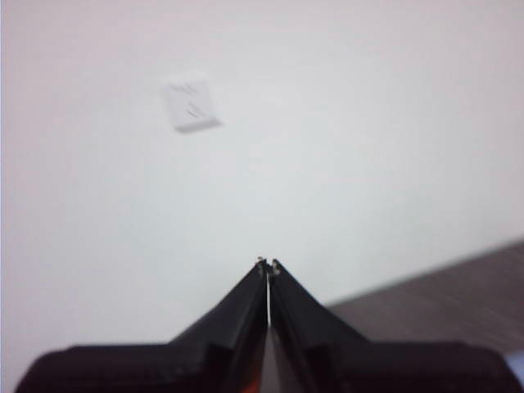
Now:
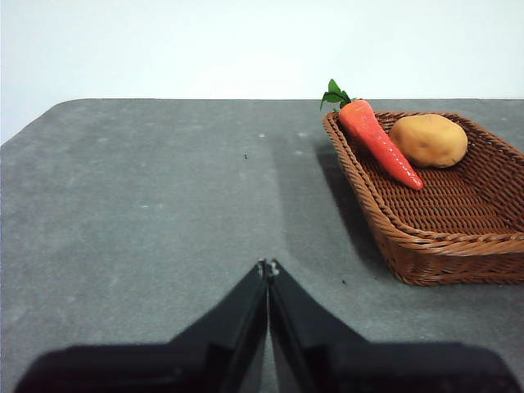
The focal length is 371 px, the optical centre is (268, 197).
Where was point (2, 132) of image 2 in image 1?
out of view
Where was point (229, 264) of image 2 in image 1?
out of view
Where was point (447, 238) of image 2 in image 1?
out of view
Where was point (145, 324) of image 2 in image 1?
out of view
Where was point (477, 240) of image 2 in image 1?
out of view
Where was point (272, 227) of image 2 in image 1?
out of view
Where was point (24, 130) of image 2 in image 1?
out of view
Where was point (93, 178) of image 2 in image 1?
out of view
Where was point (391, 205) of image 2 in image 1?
out of view
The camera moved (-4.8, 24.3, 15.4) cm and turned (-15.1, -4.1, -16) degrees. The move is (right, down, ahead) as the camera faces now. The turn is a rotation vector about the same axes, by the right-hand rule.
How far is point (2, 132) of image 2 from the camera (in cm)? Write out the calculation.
In image 1: out of view, so can't triangulate
Depth ≈ 72.8 cm
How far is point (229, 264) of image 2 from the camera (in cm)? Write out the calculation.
In image 1: out of view, so can't triangulate
Depth ≈ 32.1 cm
